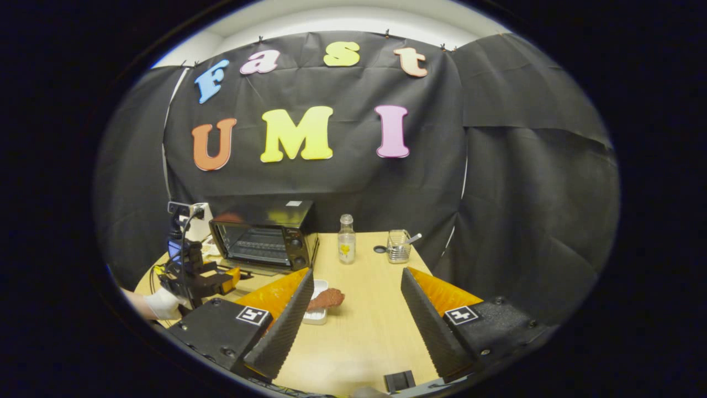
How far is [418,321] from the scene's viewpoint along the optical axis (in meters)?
0.085

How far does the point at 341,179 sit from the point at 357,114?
0.382 meters

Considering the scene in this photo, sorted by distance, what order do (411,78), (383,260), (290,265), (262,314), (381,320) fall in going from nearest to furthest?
(262,314)
(381,320)
(290,265)
(383,260)
(411,78)

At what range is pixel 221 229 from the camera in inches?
18.84

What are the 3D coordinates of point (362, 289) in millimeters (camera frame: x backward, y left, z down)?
(-450, -22, 279)

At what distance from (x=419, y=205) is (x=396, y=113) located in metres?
0.563

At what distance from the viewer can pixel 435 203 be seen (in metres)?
0.913

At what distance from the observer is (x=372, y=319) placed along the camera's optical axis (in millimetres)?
340

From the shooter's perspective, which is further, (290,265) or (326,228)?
(326,228)

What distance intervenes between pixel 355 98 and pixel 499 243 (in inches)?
41.47

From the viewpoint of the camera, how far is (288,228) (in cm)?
44.6

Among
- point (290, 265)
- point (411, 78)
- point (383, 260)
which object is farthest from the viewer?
point (411, 78)

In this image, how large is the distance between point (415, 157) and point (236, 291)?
38.85 inches

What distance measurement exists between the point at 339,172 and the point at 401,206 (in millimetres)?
378

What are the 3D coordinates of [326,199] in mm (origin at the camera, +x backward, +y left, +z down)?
(-865, 135, -23)

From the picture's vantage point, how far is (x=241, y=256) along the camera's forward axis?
1.658 ft

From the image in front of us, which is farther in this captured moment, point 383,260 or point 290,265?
point 383,260

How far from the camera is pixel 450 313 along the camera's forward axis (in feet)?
0.206

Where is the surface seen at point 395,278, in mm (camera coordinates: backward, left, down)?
(-496, -129, 266)

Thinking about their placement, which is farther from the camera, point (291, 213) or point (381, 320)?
point (291, 213)

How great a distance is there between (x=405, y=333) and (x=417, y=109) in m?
1.020

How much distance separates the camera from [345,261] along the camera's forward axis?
56.1 centimetres

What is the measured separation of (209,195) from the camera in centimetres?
77.3
